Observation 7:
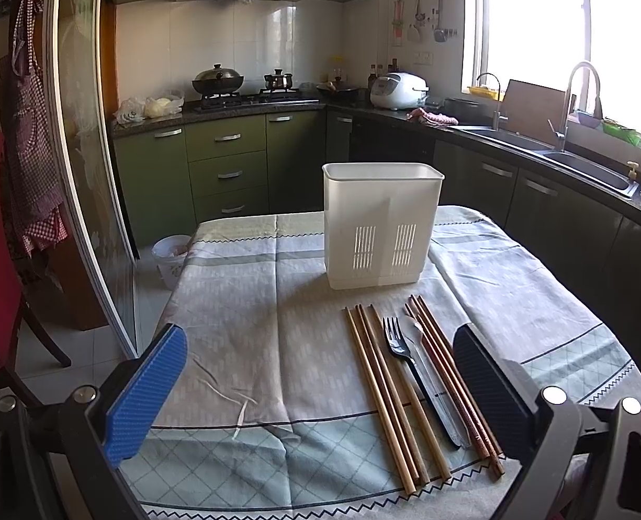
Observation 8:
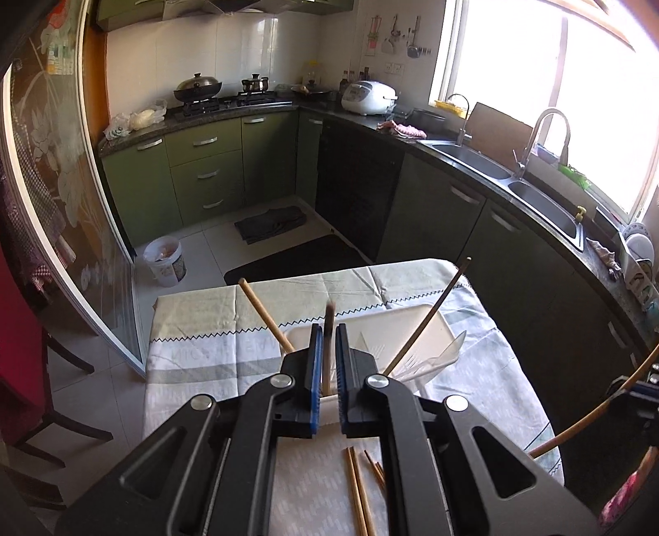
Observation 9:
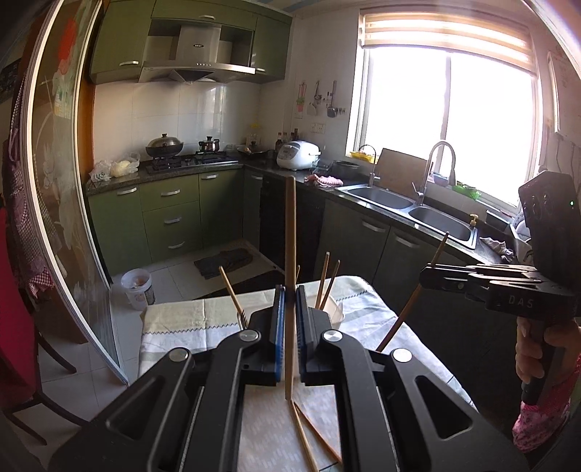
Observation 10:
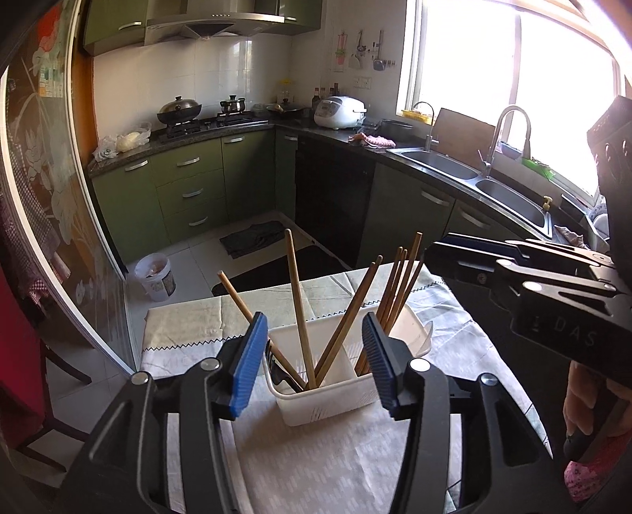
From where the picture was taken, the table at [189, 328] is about 35.6 cm away.
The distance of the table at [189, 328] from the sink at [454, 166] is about 126.3 cm.
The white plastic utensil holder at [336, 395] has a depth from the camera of 18.2 cm.
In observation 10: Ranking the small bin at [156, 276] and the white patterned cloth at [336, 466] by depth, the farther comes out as the small bin.
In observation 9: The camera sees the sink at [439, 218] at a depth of 108.2 cm.
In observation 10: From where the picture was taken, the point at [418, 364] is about 7.4 cm away.
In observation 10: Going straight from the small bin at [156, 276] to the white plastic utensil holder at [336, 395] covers 129.6 cm.
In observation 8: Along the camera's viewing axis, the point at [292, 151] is 159.7 cm out.
